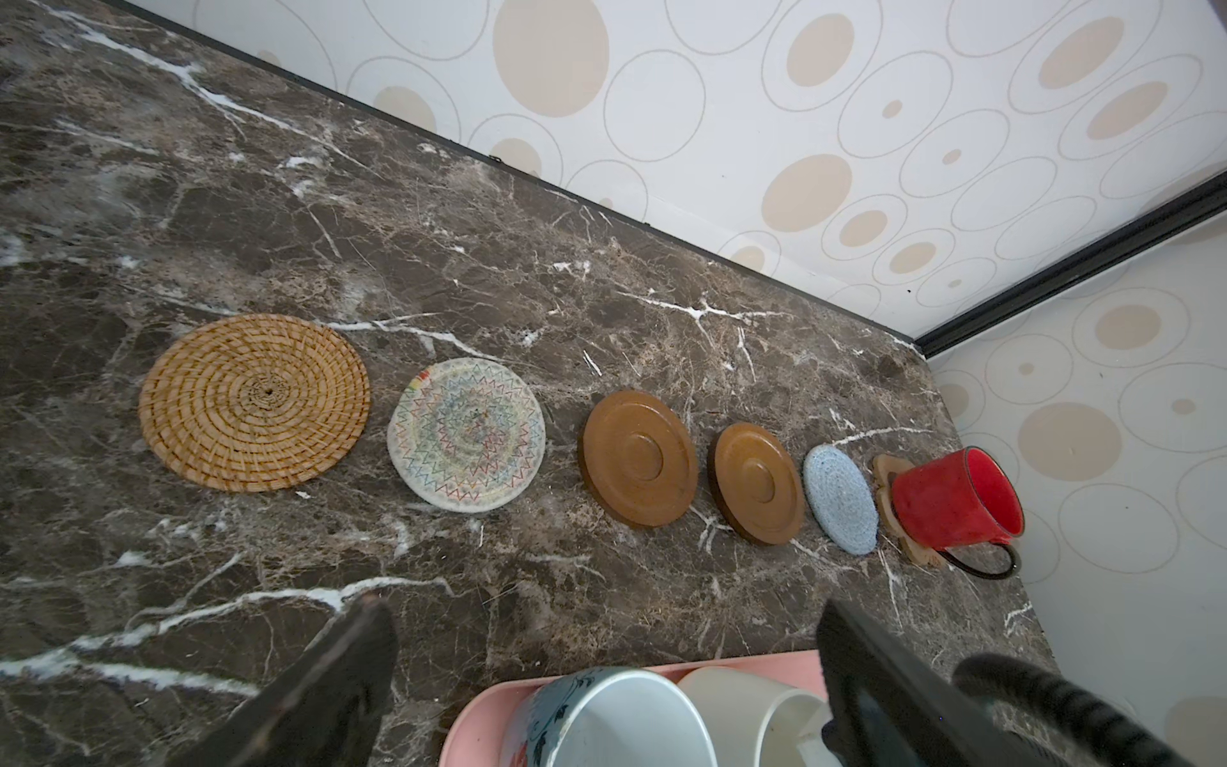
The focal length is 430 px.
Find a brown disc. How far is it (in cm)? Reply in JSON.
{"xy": [636, 449], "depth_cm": 36.0}
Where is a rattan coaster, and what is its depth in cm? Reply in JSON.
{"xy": [257, 390], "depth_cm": 25.2}
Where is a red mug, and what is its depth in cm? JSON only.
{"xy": [956, 499], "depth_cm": 43.6}
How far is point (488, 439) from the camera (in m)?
0.303
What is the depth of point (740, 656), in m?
0.331
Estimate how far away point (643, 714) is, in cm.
20.0
